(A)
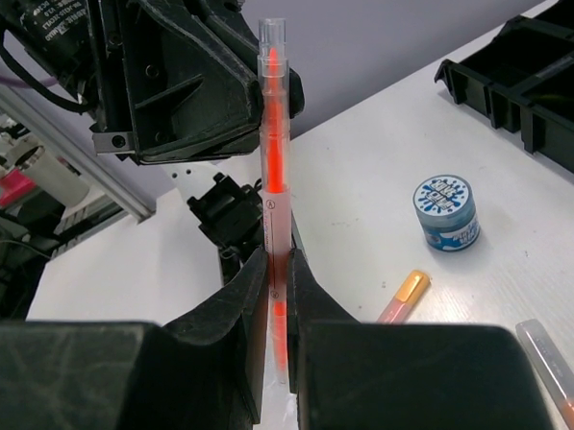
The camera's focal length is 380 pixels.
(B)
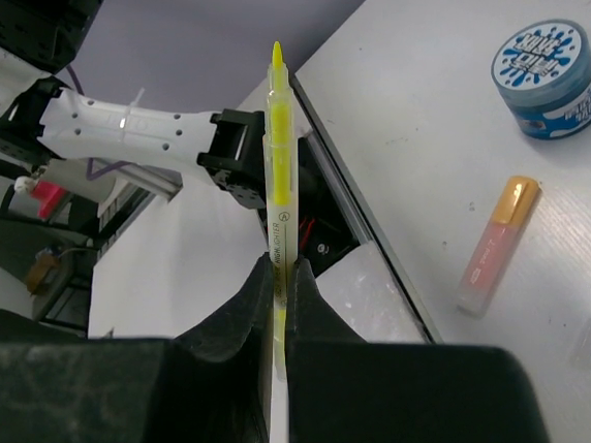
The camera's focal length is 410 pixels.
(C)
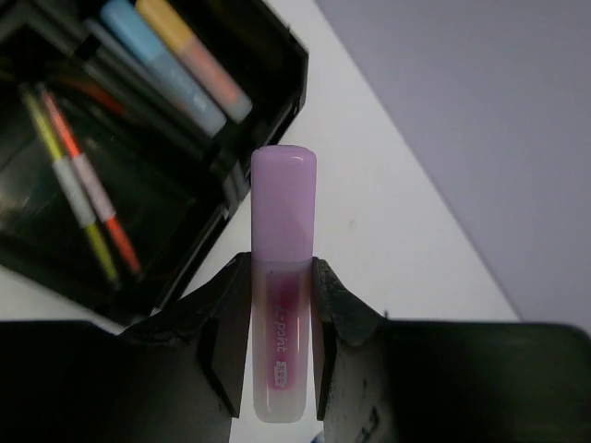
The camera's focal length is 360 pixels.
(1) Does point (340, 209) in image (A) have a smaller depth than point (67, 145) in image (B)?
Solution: No
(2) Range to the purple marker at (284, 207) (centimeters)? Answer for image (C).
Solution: 13.6 cm
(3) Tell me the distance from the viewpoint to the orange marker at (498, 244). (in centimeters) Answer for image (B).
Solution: 31.8 cm
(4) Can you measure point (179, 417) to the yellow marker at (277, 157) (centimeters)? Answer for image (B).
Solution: 8.1 cm
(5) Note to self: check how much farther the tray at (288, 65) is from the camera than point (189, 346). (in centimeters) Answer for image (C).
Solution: 23.9 cm
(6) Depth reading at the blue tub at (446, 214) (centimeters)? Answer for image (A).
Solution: 40.3 cm
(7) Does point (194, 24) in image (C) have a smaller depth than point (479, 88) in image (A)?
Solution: Yes
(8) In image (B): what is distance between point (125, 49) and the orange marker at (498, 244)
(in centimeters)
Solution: 57.2 cm
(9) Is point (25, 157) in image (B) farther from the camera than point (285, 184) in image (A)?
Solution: Yes
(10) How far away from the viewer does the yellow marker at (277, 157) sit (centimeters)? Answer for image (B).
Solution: 11.2 cm
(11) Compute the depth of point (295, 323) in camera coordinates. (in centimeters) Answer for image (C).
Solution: 14.6 cm
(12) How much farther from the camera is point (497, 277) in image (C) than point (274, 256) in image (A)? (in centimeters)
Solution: 48.3 cm
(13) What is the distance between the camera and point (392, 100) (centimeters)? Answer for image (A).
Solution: 69.2 cm
